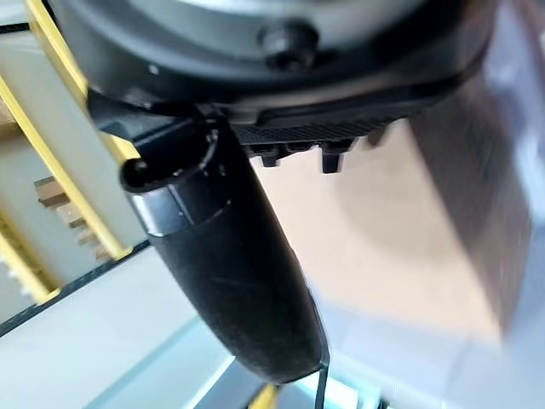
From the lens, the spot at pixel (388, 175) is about 20 cm away.
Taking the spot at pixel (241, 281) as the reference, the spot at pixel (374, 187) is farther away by 15 cm.
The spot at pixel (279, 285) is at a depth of 7 cm.
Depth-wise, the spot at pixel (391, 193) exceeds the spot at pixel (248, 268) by 14 cm.
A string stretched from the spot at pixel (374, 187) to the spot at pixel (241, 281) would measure 18 cm.
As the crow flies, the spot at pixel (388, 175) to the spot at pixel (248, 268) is 17 cm.
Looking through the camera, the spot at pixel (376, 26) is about 4 cm away.
